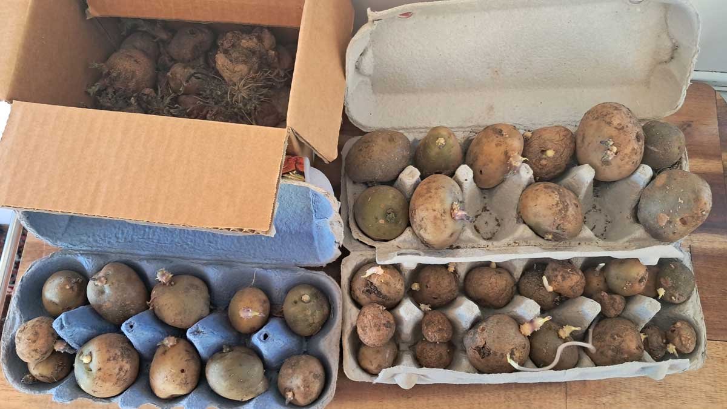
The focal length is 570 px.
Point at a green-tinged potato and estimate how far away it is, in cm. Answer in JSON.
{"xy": [610, 141], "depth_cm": 46.3}
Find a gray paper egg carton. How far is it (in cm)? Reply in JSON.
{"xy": [521, 315], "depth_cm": 47.6}
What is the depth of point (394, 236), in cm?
48.9
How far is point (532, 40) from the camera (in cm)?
51.3
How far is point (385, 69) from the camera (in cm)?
52.6
